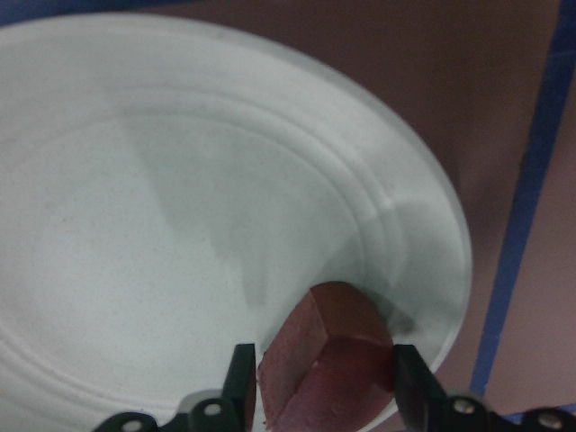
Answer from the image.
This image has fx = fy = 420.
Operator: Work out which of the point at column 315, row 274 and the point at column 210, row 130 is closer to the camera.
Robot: the point at column 210, row 130
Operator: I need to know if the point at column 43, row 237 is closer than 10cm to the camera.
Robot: no
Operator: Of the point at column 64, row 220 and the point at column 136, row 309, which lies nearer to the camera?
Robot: the point at column 64, row 220
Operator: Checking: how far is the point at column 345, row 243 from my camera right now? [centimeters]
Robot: 15cm
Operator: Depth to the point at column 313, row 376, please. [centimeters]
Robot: 14cm
